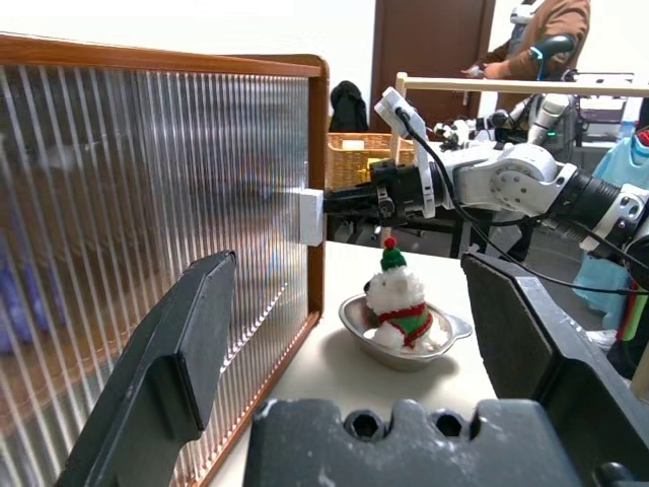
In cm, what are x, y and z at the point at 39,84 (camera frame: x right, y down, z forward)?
(-10.7, -6.0, 14.8)

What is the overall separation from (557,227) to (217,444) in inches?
14.04

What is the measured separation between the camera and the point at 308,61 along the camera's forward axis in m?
0.384

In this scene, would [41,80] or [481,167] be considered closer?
[41,80]

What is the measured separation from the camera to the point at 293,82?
0.354m

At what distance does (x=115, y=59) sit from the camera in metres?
0.177

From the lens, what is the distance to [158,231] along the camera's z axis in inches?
8.80

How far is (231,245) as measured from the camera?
291mm

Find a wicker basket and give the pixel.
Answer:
[360, 163]

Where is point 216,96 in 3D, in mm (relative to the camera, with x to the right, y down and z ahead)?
(-69, -94, 252)

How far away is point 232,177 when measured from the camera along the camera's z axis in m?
0.282

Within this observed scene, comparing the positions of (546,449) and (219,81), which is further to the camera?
(219,81)

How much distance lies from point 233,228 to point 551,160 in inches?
11.47

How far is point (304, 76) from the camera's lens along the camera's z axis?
361 mm

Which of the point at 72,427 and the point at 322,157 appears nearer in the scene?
the point at 72,427

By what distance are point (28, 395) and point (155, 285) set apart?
0.078m

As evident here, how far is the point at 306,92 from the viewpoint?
0.384 m

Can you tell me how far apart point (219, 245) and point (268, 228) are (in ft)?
0.240

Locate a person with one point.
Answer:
(526,31)
